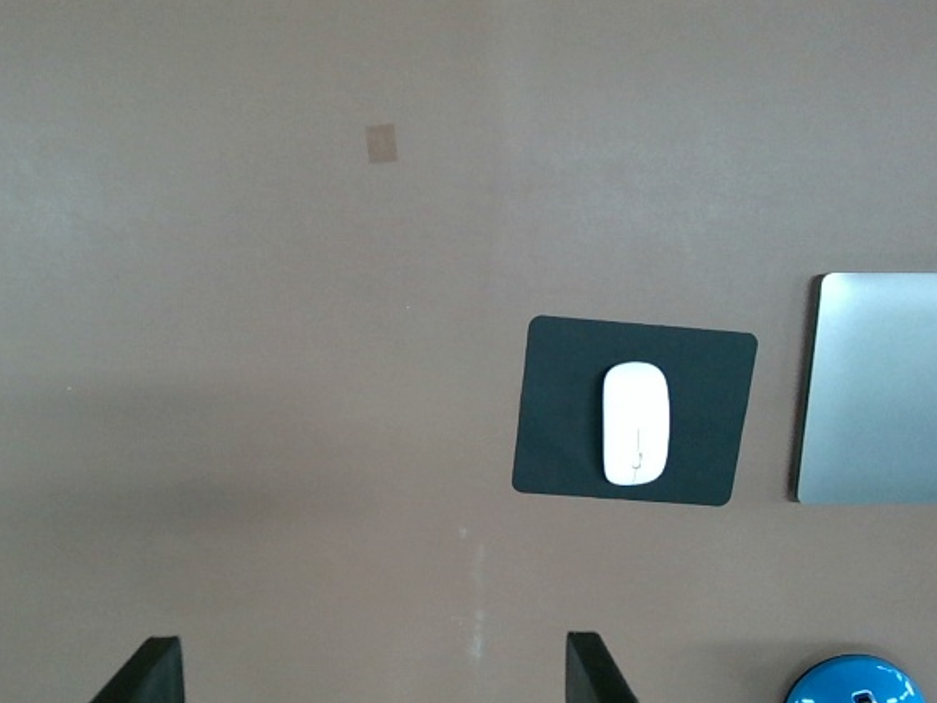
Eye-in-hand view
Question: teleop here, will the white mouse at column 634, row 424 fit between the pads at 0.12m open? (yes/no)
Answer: Yes.

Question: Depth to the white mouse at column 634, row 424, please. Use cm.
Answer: 56.7cm.

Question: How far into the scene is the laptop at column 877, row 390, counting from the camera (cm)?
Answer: 58.0cm.

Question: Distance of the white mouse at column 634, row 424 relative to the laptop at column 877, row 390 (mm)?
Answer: 227mm.

